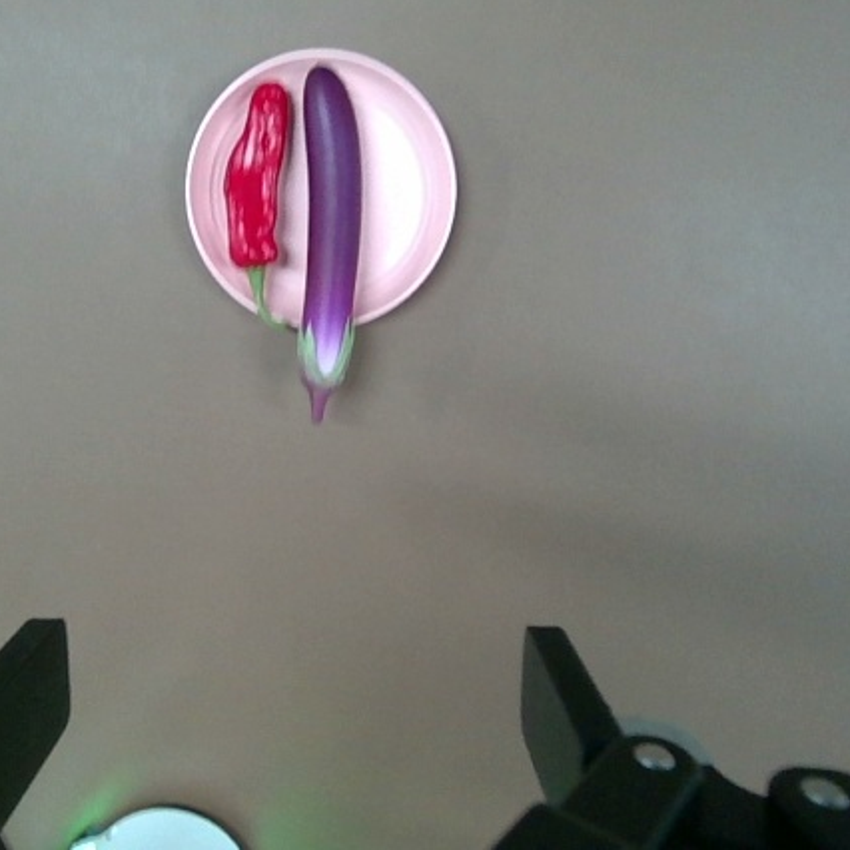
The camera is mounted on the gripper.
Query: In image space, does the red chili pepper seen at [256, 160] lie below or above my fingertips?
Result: In the image, the red chili pepper seen at [256, 160] is above the fingertips.
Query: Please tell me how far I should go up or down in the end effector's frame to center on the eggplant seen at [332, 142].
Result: The up/down offset of the eggplant seen at [332, 142] from the tool axis, in the gripper frame, is 192 millimetres up.
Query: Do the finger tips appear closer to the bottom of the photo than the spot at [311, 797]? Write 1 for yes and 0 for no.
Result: 0.
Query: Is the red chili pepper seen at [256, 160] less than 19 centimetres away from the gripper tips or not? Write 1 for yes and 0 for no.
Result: 0
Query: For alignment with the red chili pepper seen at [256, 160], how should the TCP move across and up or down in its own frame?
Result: Shift 54 millimetres to the left and 184 millimetres up.
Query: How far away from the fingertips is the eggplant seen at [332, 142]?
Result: 430 millimetres away.
